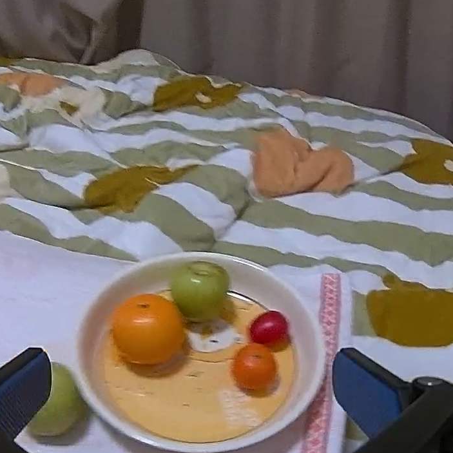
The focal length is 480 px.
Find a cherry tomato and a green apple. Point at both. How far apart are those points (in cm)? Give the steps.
Cherry tomato: pixel (269, 328), depth ≈ 39.1 cm
Green apple: pixel (199, 288), depth ≈ 39.7 cm
Offset in the image plane ≈ 6.6 cm
Depth offset = 39.7 − 39.1 = 0.6 cm
Distance = √(offset in the image plane² + depth offset²) = √(6.6² + 0.6²) = 6.6 cm
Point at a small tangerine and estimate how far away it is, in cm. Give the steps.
Location: (252, 366)
Edges: (244, 392), (264, 346)
Apparent size = √((264 − 244)² + (392 − 346)²) = 50 px
Actual size ≈ 3.9 cm
Distance = focal length × actual size ÷ apparent size = 480 × 3.9 ÷ 50 = 37.4 cm
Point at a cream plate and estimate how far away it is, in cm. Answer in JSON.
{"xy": [303, 359], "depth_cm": 37.7}
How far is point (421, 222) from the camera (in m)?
0.823
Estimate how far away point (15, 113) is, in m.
1.112
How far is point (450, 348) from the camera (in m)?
0.501
